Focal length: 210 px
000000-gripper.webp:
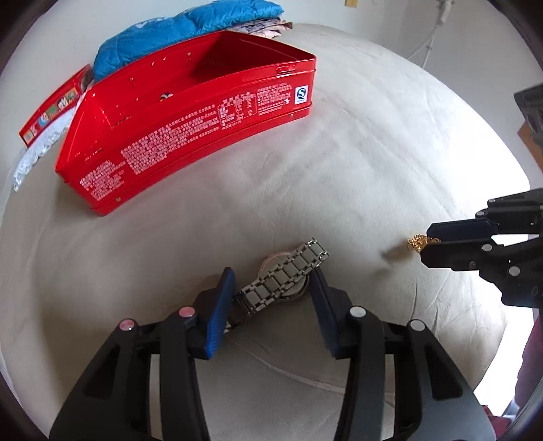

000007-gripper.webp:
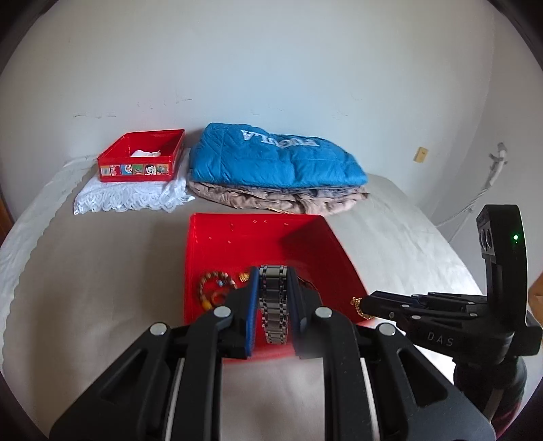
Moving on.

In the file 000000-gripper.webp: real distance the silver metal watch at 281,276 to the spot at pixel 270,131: 0.137 metres
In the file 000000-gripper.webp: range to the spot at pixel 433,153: 0.186 metres
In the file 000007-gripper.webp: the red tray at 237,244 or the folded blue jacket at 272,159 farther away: the folded blue jacket
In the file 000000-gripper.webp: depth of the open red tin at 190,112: 0.129 metres
